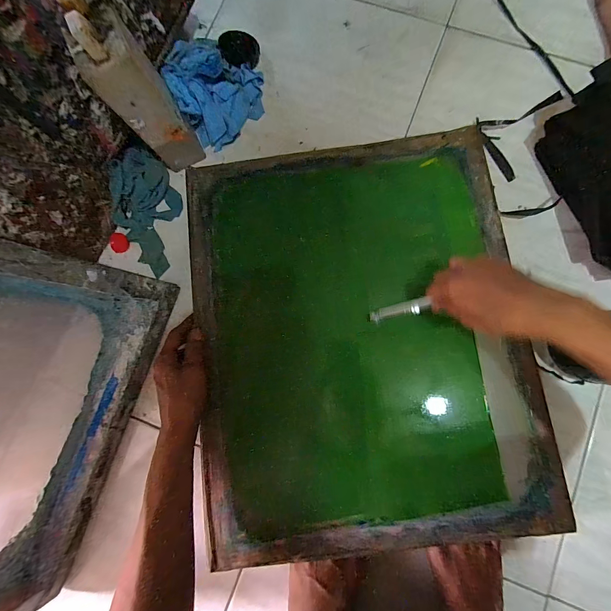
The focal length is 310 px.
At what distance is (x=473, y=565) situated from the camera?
1.297ft

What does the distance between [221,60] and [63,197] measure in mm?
324

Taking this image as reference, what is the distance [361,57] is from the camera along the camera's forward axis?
517 mm

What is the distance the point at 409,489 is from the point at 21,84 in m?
0.66

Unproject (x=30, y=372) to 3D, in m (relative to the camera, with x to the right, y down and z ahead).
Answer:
(-0.410, 0.099, 0.497)

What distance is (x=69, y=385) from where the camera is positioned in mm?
552

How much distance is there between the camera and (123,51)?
347 mm

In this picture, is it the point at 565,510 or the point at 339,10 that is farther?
the point at 339,10

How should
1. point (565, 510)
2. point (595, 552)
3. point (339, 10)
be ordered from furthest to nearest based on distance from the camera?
point (339, 10), point (595, 552), point (565, 510)

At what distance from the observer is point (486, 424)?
0.39m

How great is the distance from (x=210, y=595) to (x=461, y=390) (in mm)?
473

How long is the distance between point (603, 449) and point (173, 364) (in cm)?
60.7

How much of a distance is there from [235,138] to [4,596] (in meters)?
0.68

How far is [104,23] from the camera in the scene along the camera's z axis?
13.25 inches

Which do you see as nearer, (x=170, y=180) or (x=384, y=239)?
(x=384, y=239)

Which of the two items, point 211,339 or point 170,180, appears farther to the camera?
point 170,180

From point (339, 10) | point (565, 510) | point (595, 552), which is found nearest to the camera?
point (565, 510)

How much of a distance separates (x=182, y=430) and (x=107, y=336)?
180mm

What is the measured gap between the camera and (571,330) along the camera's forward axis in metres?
0.26

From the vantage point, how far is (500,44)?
19.25 inches

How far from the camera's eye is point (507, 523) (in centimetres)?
36.8

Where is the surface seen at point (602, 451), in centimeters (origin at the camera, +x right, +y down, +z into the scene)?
(42.4, 20.7, 42.4)

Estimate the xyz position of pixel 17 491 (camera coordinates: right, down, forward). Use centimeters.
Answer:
(-45.3, 29.3, 53.3)
